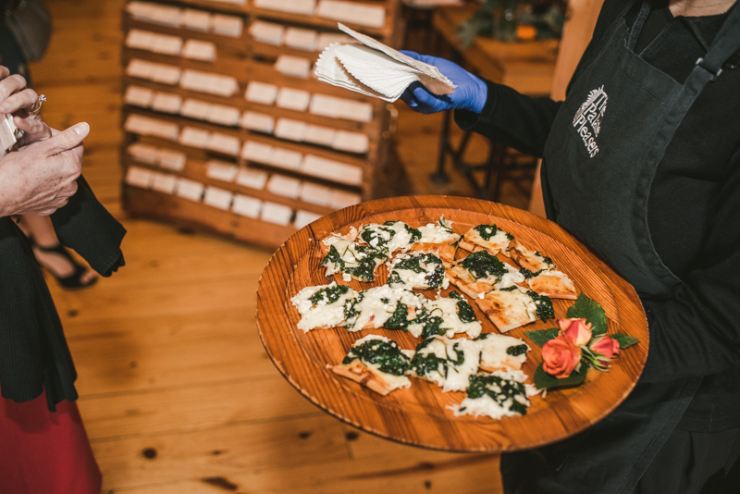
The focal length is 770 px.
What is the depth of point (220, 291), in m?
1.934
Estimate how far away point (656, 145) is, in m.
0.849
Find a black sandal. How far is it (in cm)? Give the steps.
Position in the image: (71, 277)
Endpoints: (33, 242), (86, 287)
Size in pixels = sqrt((86 - 33)**2 + (287 - 242)**2) = 70 px
Physical size ~ 16.9 cm
Depth = focal length * physical size / size in pixels = 770 * 16.9 / 70 = 185.9 cm
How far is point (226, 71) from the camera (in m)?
1.905
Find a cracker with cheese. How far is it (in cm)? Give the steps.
Position in the image: (376, 364)
Endpoints: (332, 366), (408, 369)
Size in pixels = sqrt((408 - 332)**2 + (369 - 366)**2) = 76 px
Physical size ~ 8.3 cm
Depth = focal length * physical size / size in pixels = 770 * 8.3 / 76 = 84.1 cm
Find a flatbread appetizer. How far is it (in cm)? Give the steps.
Position in the image: (497, 395)
Endpoints: (450, 407), (533, 388)
Size in pixels = sqrt((533 - 450)**2 + (407 - 388)**2) = 85 px
Physical size ~ 8.9 cm
Depth = focal length * physical size / size in pixels = 770 * 8.9 / 85 = 80.6 cm
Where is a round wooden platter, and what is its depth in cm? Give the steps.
Position in the image: (424, 396)
Endpoints: (257, 313), (646, 357)
Size in pixels = sqrt((646 - 257)**2 + (357 - 313)**2) = 391 px
Physical size ~ 43.0 cm
Depth = focal length * physical size / size in pixels = 770 * 43.0 / 391 = 84.7 cm
